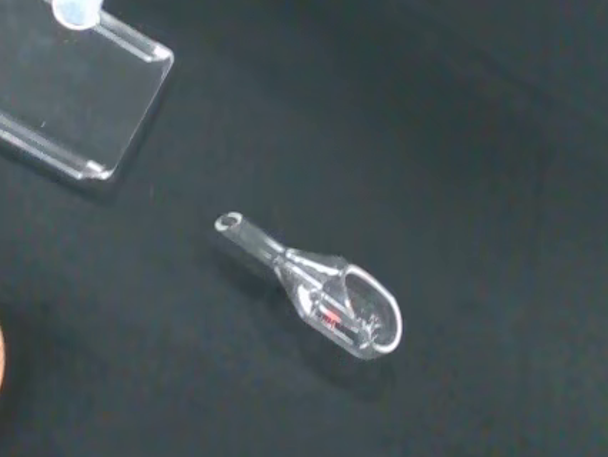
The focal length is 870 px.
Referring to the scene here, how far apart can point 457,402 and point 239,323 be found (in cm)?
12.4

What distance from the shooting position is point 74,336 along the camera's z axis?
0.364 metres

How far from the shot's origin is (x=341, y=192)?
0.484 m

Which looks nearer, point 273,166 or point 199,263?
point 199,263

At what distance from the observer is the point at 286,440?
1.272 ft

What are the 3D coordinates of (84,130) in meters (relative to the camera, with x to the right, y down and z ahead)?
(-0.105, -0.047, 0.418)

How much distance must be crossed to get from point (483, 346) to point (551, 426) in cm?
5.4

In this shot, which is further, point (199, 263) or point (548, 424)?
point (548, 424)

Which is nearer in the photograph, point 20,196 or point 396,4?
point 20,196

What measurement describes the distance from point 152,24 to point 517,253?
25.3 centimetres

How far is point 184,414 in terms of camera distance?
0.370 m

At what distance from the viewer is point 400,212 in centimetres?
49.8

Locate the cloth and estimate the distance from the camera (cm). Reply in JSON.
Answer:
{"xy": [514, 292], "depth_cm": 51.0}

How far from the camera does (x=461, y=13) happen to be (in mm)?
637

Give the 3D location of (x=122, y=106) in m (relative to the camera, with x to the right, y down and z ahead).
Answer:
(-0.092, -0.062, 0.437)

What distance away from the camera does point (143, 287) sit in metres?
0.391

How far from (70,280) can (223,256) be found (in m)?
0.077

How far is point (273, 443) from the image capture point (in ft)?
1.261
